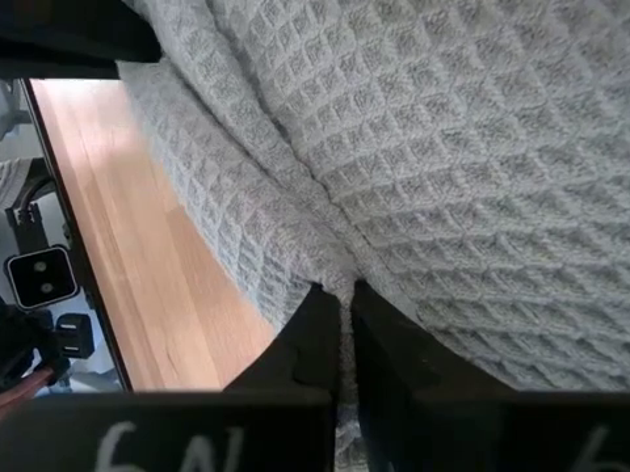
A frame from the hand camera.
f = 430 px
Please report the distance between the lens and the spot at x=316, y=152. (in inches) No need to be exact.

4 in.

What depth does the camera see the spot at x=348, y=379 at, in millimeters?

95 mm.

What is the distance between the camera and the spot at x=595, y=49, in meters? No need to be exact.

0.07 m.

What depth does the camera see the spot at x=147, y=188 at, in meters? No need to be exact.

0.22 m.

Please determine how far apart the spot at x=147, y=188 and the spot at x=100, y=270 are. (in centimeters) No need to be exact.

17 cm.

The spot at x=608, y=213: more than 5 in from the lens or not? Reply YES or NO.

NO.

